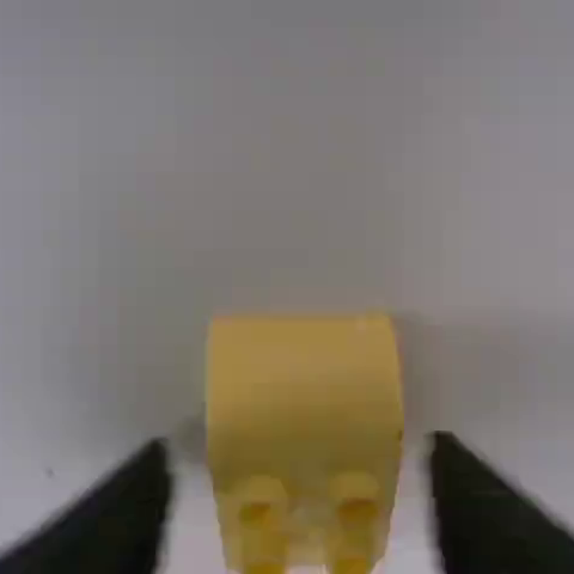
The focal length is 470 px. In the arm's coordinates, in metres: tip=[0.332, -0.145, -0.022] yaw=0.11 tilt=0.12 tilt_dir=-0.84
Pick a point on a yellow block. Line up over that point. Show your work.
Yellow block: pixel (304, 400)
Going straight down, the gripper lands at: (302, 460)
Offset right in the picture ≈ 0.000 m
Offset up in the picture ≈ 0.026 m
Picture right, in the arm's axes = (cos(yaw), sin(yaw)) = (cos(0.11), sin(0.11)) = (0.994, 0.110)
Picture up, in the arm's axes = (-sin(yaw), cos(yaw)) = (-0.110, 0.994)
Move = offset right × picture right + offset up × picture up = 0.000 × (0.994, 0.110) + 0.026 × (-0.110, 0.994) = (-0.003, 0.026) m
New position = tip + move = (0.332, -0.145) + (-0.003, 0.026) = (0.329, -0.119) m
Length of the move = √((-0.003)² + 0.026²) = 0.026 m
Lined up before the move (within 0.02 m)? 0.026 ≥ 0.02, so no
